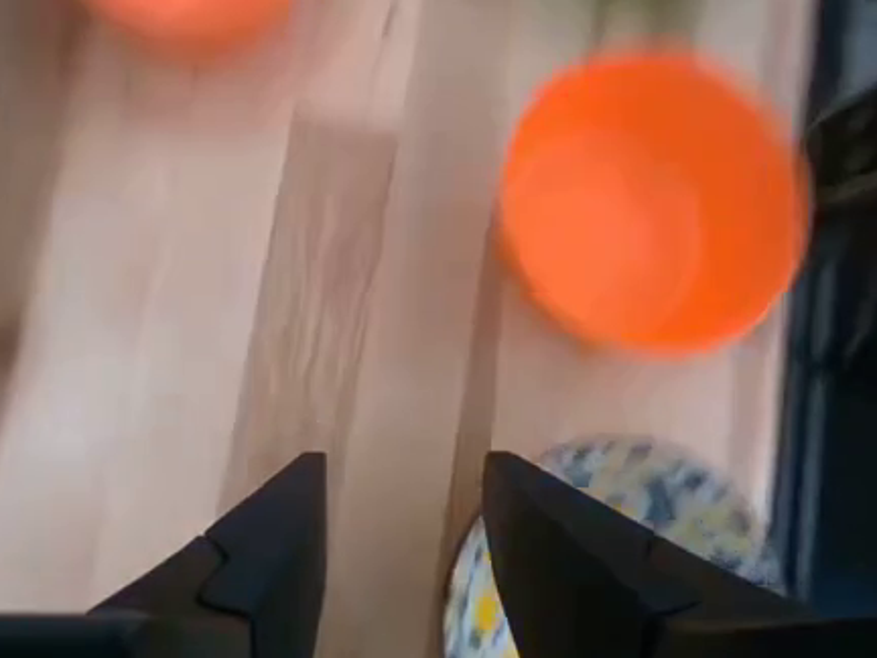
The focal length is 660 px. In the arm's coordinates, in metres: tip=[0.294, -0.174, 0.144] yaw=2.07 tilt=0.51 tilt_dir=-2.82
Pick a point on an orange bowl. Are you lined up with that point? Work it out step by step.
Orange bowl: at (654, 185)
Going straight down, the gripper lands at: (338, 481)
Offset right in the picture ≈ 0.136 m
Offset up in the picture ≈ 0.125 m
Picture right, in the arm's axes = (cos(yaw), sin(yaw)) = (cos(2.07), sin(2.07)) = (-0.479, 0.878)
Picture up, in the arm's axes = (-sin(yaw), cos(yaw)) = (-0.878, -0.479)
Move = offset right × picture right + offset up × picture up = 0.136 × (-0.479, 0.878) + 0.125 × (-0.878, -0.479) = (-0.175, 0.060) m
Target = tip + move = (0.294, -0.174) + (-0.175, 0.060) = (0.119, -0.114) m
Distance to move = √((-0.175)² + 0.060²) = 0.185 m
Lined up (within 0.02 m)? 0.185 ≥ 0.02, so no
